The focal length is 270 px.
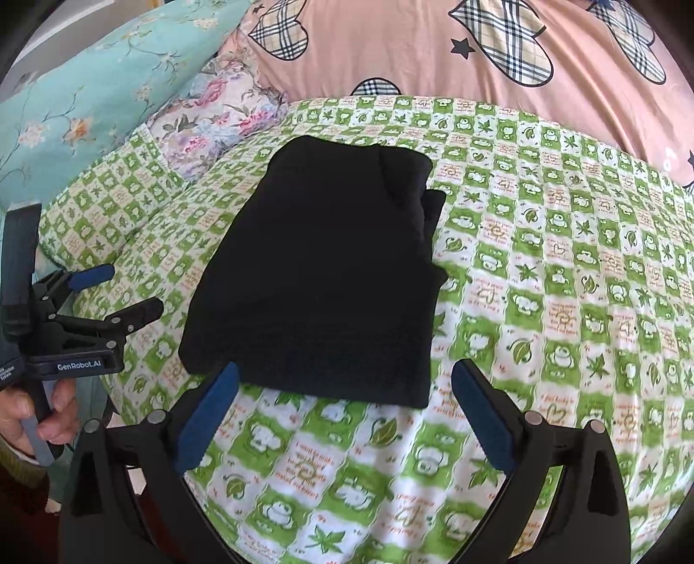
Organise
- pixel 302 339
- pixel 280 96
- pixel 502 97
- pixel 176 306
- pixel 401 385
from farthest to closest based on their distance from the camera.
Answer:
pixel 280 96 > pixel 502 97 > pixel 176 306 > pixel 302 339 > pixel 401 385

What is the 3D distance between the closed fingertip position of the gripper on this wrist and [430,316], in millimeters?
56

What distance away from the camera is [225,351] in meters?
0.182

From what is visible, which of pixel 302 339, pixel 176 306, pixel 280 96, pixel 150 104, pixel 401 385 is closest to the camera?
pixel 401 385

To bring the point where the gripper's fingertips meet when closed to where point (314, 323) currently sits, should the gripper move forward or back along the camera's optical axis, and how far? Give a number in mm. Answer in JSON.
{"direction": "forward", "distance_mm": 38}

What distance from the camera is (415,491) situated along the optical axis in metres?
0.133

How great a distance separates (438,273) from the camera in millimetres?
166

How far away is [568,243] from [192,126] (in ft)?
2.459

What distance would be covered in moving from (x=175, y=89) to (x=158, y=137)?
13.8 centimetres

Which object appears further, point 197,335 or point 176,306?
point 176,306

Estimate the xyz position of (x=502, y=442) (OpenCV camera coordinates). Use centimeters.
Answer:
(4.9, 4.9, 6.1)

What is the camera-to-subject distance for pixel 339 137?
17.01 inches

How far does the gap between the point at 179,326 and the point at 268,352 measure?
0.159 m

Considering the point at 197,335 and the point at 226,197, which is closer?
the point at 197,335

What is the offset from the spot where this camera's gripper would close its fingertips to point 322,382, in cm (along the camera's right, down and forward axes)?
(-1.4, 2.2, 2.5)

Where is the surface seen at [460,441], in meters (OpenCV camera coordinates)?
(0.081, 0.108, 0.149)

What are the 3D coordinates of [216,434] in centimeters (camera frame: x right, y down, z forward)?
(-10.3, 12.1, 17.4)

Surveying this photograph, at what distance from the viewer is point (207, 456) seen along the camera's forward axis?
0.532ft

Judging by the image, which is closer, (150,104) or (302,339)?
(302,339)

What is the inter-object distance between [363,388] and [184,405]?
0.100 m

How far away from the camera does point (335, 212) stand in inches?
8.66

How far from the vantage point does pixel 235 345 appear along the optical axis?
181 mm

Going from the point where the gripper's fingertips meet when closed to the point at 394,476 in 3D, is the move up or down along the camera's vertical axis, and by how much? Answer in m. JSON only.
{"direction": "down", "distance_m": 0.089}

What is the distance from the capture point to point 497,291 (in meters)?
0.214

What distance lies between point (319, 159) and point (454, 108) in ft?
0.992

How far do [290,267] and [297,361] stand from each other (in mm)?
71

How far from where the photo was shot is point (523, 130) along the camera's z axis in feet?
1.029
